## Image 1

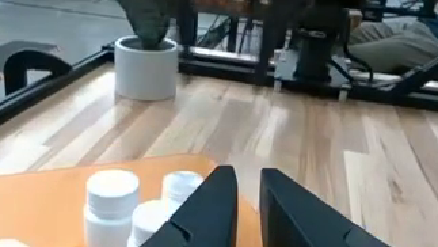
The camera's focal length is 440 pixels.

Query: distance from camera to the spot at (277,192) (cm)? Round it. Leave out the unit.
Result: 9
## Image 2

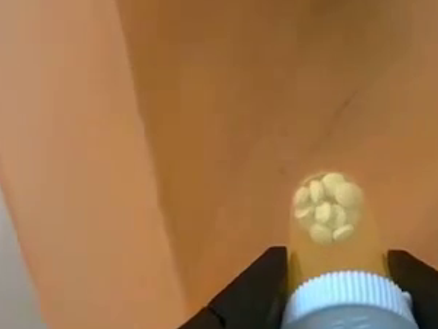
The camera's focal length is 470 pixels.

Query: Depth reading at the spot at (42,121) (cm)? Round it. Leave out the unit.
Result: 17
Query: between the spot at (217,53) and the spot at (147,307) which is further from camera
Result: spot at (147,307)
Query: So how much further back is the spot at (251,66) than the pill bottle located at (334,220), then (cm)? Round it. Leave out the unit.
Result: 4
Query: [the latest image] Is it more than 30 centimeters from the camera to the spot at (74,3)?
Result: no
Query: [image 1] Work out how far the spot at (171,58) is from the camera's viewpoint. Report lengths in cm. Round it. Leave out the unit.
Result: 61
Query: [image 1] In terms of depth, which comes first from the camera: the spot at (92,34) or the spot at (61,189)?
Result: spot at (61,189)
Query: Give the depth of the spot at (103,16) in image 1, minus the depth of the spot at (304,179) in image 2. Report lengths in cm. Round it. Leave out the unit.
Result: 410
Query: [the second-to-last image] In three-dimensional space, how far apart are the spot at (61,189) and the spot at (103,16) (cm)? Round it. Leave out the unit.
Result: 420
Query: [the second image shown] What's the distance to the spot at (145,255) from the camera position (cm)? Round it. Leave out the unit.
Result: 18
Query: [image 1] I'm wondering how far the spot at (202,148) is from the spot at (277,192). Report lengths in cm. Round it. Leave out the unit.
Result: 41
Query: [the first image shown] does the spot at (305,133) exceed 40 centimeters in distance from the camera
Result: yes
